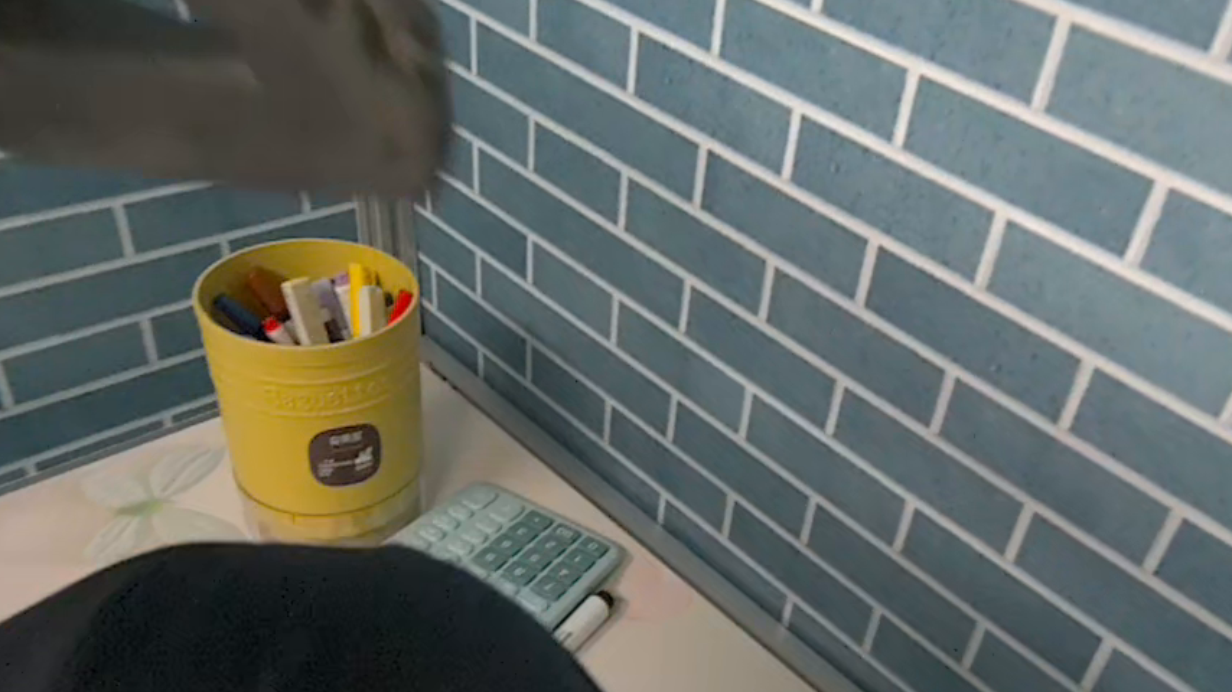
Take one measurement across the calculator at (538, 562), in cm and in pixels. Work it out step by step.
Physical size ≈ 12.7 cm
Edges: (433, 507), (596, 593)
Size in pixels = sqrt((596 - 433)^2 + (593 - 507)^2) = 184 px
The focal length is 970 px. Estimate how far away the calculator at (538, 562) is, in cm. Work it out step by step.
Depth = focal length * physical size / size in pixels = 970 * 12.7 / 184 = 67.0 cm
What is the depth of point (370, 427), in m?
0.565
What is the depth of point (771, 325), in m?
0.579
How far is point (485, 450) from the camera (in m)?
0.731
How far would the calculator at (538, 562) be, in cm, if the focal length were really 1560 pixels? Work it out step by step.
Depth = focal length * physical size / size in pixels = 1560 * 12.7 / 184 = 107.7 cm
